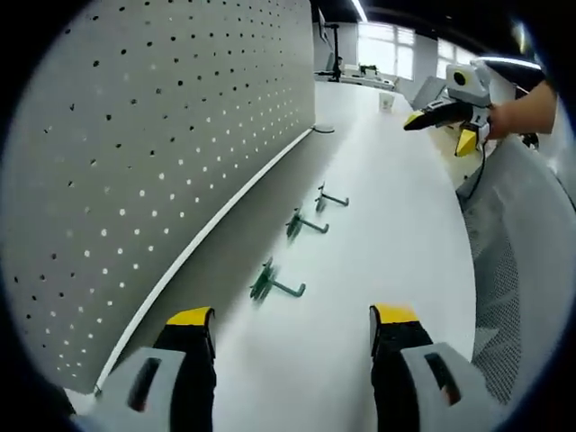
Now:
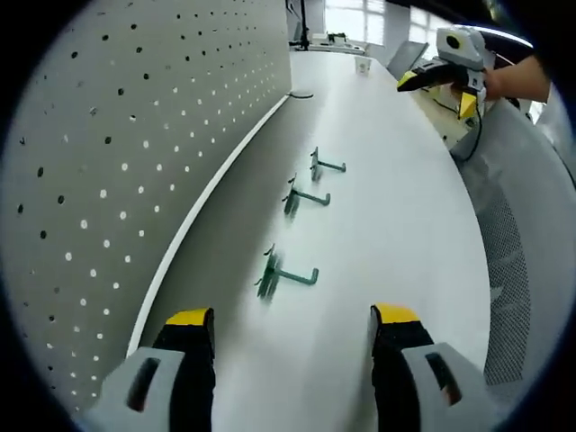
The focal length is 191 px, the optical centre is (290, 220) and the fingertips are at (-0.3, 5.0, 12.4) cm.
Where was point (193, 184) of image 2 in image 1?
[201, 215]
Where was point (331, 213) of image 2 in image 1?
[328, 239]
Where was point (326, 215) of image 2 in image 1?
[323, 241]
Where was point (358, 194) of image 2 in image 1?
[356, 226]
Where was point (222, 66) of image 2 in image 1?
[247, 94]
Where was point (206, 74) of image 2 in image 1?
[230, 101]
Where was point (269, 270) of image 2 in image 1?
[264, 278]
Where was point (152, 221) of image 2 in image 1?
[161, 240]
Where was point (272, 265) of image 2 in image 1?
[267, 275]
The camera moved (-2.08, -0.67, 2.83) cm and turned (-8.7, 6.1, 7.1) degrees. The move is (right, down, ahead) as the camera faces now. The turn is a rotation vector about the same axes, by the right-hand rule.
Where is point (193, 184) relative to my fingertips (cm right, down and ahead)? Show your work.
In image 1: (201, 215)
Lens distortion: too large to triangulate
Depth ≈ 18.3 cm
Right of the camera ≈ -10.4 cm
Down from the camera ≈ -3.8 cm
Offset = (right, down, depth) - fingertips = (-10.4, -3.8, 18.3) - (-0.3, 5.0, 12.4) = (-10.1, -8.8, 5.9) cm
Would closing now pinch that exact spot? no
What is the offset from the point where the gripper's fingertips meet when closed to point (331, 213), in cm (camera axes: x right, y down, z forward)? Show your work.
In image 1: (328, 239)
Lens distortion: small
Without the rotation = (328, 239) rotated by (8.7, -6.1, -7.1) degrees = (307, 206)
Disparity in x = 307 - 331 = -24 px
Pixels from centre = 307 - 290 = 17 px
Depth = (focal length * move right - pixels from centre * move ahead) / disparity = (191 * (-2.08) - 17 * 2.83) / (-24) = (-397.28 - 48.11) / (-24) = -445.39 / (-24) = 18.6 cm
Right of the camera = (x - centre x) * depth / focal length = (331 - 290) * 18.6 / 191 = 4.0 cm
Down from the camera = (y - centre y) * depth / focal length = (213 - 220) * 18.6 / 191 = -0.7 cm
Offset = (right, down, depth) - fingertips = (4.0, -0.7, 18.6) - (-0.3, 5.0, 12.4) = (4.3, -5.7, 6.2) cm
Would closing now pinch that exact spot? no
